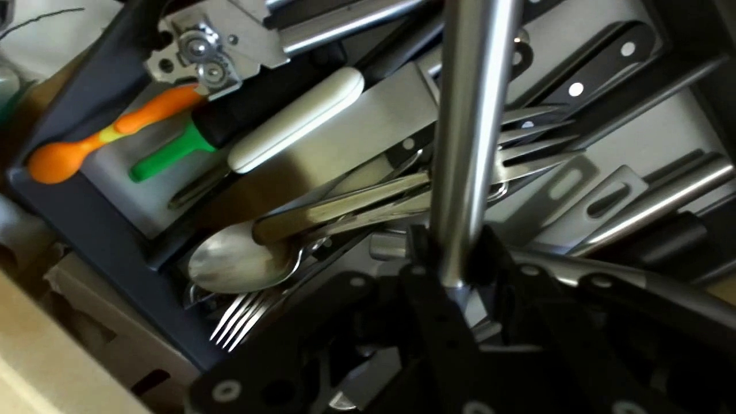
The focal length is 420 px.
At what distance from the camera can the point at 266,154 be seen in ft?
0.908

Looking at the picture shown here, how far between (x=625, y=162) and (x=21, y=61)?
433 mm

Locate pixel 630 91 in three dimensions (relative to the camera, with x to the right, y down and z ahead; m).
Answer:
(0.152, -0.069, 0.248)

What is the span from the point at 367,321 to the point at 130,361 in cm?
31.1

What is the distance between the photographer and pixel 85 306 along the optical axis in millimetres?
327

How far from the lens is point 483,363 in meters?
0.081

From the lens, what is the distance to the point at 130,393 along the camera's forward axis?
0.185m

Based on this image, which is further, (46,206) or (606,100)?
(46,206)

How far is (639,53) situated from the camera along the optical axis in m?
0.239

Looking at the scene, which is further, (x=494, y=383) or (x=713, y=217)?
(x=713, y=217)

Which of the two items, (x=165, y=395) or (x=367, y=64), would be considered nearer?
(x=367, y=64)

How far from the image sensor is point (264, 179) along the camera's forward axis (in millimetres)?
292

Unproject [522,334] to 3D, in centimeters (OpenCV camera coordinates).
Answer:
(3.8, 3.2, 10.5)

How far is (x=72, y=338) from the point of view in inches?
6.98

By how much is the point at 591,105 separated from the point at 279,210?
8.45 inches

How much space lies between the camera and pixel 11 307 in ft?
0.544

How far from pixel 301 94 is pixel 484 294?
18.4cm

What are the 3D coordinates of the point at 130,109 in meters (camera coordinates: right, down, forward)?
(-0.172, -0.071, 0.303)

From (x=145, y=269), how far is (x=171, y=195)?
0.205 ft

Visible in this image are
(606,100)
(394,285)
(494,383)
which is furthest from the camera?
(606,100)

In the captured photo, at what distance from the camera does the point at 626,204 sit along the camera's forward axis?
24.8 cm

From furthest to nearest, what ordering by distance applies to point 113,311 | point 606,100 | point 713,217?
1. point 113,311
2. point 713,217
3. point 606,100
